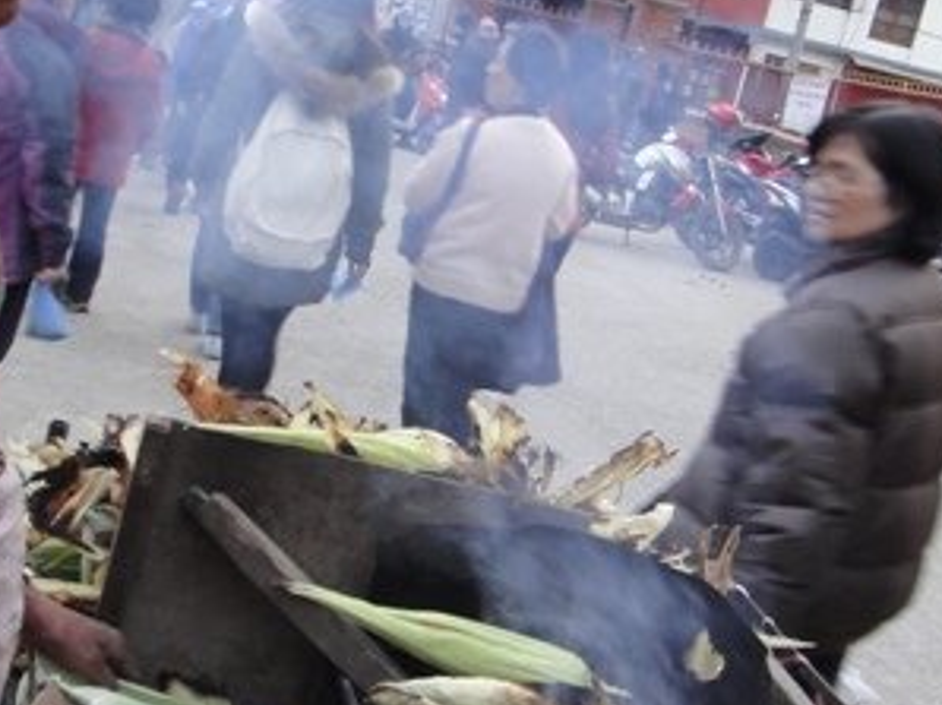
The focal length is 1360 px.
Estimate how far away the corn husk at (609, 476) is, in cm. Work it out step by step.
Edge pixels: (568, 507), (663, 439)
True size: about 23.0 cm
Apparent size = sqrt((663 - 568)^2 + (507 - 439)^2) = 117 px
Distance from the camera = focal length * true size / apparent size = 1360 * 23.0 / 117 = 267.4 cm
